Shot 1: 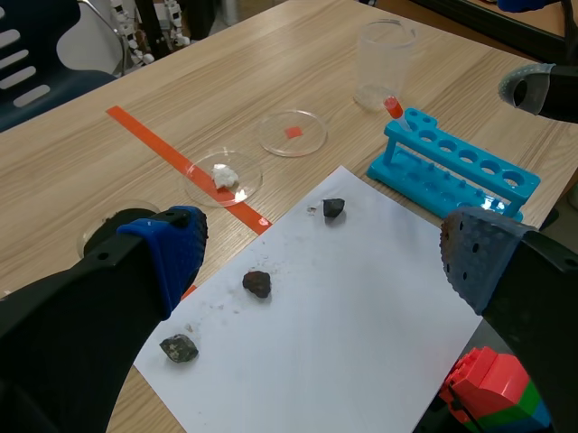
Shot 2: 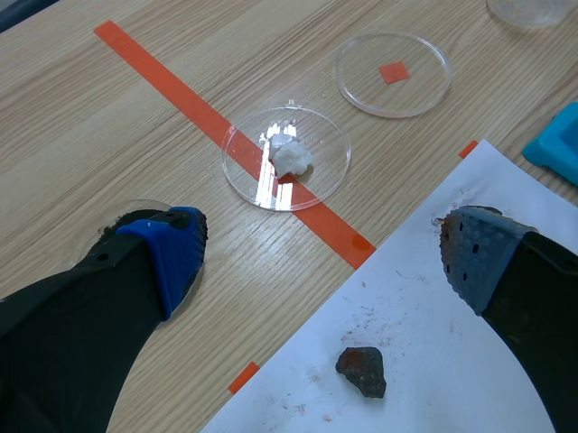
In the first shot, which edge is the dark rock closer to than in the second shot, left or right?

left

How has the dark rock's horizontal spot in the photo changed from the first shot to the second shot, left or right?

right

